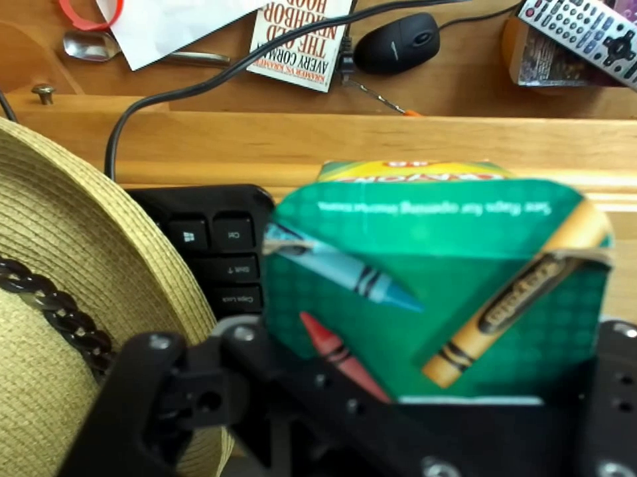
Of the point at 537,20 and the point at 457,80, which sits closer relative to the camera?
the point at 537,20

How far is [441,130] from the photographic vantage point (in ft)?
0.965

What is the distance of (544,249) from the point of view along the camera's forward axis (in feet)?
0.314

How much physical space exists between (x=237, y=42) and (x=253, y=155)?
1.246 feet

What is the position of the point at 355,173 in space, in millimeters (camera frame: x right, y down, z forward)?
(8, -15, 110)

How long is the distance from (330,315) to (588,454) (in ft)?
0.173

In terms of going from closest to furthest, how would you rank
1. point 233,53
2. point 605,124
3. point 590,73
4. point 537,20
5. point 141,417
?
point 141,417 → point 605,124 → point 537,20 → point 590,73 → point 233,53

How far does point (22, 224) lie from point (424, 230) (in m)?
0.209

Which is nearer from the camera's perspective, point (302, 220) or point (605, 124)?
point (302, 220)

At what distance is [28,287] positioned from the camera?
23.0 cm

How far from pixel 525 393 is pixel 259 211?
16.8 centimetres

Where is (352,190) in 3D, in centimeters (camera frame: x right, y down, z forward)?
(0.7, -1.0, 10.3)

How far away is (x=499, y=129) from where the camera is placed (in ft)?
0.964

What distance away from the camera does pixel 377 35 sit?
0.593 m

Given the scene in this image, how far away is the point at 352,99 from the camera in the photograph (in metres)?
0.636

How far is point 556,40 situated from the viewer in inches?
20.65

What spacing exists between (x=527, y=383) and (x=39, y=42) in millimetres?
698

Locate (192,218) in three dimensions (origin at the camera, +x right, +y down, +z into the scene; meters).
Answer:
(-0.064, -0.010, 0.249)

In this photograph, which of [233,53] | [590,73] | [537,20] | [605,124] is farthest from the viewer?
[233,53]

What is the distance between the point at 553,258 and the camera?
0.096 meters

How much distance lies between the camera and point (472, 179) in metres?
0.100

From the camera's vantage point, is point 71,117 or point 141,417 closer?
point 141,417
